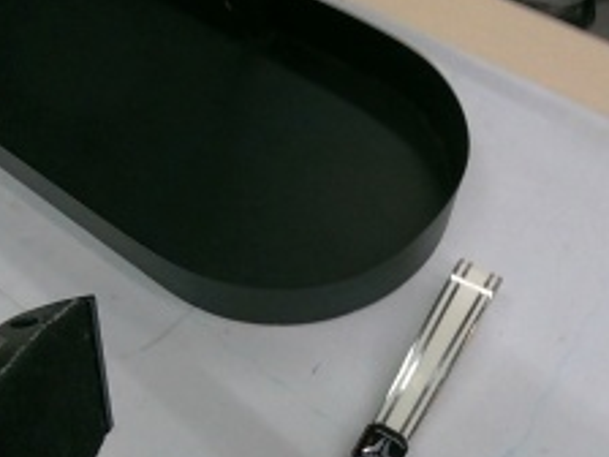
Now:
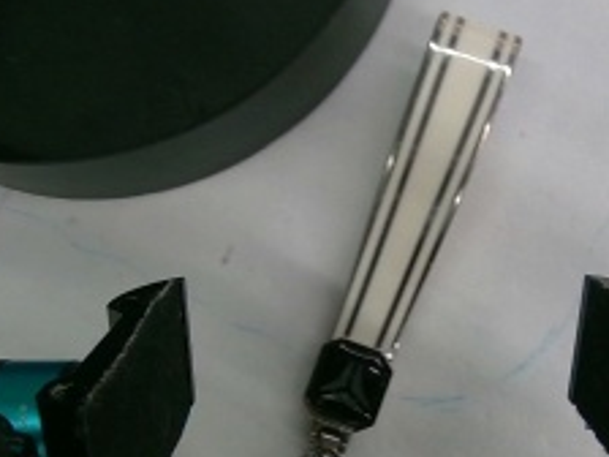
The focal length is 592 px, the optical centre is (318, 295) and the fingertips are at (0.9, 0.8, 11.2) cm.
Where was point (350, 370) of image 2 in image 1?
[382, 442]
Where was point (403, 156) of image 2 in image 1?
[428, 329]
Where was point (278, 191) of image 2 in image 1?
[353, 339]
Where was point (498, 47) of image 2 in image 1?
[488, 280]
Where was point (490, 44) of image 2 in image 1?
[484, 279]
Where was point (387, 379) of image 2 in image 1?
[404, 453]
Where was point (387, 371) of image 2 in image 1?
[405, 448]
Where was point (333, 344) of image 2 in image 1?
[373, 426]
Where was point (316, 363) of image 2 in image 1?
[361, 437]
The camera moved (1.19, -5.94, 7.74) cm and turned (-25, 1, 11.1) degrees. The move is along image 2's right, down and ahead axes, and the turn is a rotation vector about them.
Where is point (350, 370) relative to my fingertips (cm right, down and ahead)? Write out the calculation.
Match in image 1: (382, 442)
Lens distortion: small
Without the rotation = (382, 442) rotated by (25, -1, -11.1) degrees = (373, 167)
Parallax in y = 167 - 370 = -203 px
Pixels from centre = 167 - 295 = -128 px
Depth = (focal length · move down - pixels from centre · move ahead) / parallax = (592 · (-5.94) - (-128) · 7.74) / (-203) = (-3516.48 - (-990.72)) / (-203) = -2525.76 / (-203) = 12.4 cm
Right of the camera = (x - centre x) · depth / focal length = (350 - 318) · 12.4 / 592 = 0.7 cm
Down from the camera = (y - centre y) · depth / focal length = (370 - 295) · 12.4 / 592 = 1.6 cm
From the fingertips = (right, down, depth) - fingertips = (0.7, 1.6, 12.4) - (0.9, 0.8, 11.2) = (-0.2, 0.8, 1.2) cm
Between the fingers? maybe
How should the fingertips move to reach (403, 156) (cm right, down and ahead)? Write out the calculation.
Match in image 1: (428, 329)
Lens distortion: small
Without the rotation = (428, 329) rotated by (25, -1, -11.1) degrees = (404, 38)
Parallax in y = 38 - 156 = -118 px
Pixels from centre = 38 - 295 = -257 px
Depth = (focal length · move down - pixels from centre · move ahead) / parallax = (592 · (-5.94) - (-257) · 7.74) / (-118) = (-3516.48 - (-1989.18)) / (-118) = -1527.3 / (-118) = 12.9 cm
Right of the camera = (x - centre x) · depth / focal length = (403 - 318) · 12.9 / 592 = 1.9 cm
Down from the camera = (y - centre y) · depth / focal length = (156 - 295) · 12.9 / 592 = -3.0 cm
From the fingertips = (right, down, depth) - fingertips = (1.9, -3.0, 12.9) - (0.9, 0.8, 11.2) = (1.0, -3.8, 1.7) cm
Between the fingers? no
